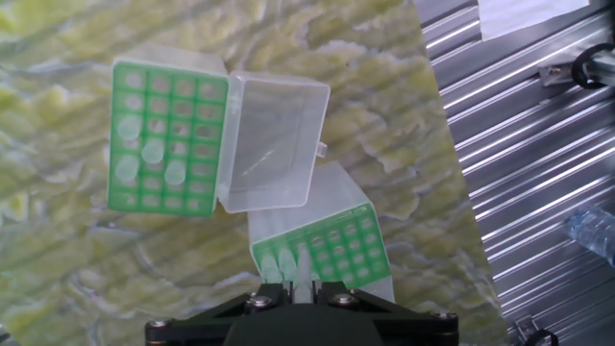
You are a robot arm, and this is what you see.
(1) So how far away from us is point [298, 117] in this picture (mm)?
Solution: Roughly 495 mm.
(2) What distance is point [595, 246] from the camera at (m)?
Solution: It's roughly 0.602 m from the lens.
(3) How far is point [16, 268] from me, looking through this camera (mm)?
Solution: Estimated at 499 mm.
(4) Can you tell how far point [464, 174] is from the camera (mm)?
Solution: Close to 575 mm.
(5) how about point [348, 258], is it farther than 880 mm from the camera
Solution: no
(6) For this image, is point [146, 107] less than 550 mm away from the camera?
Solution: yes
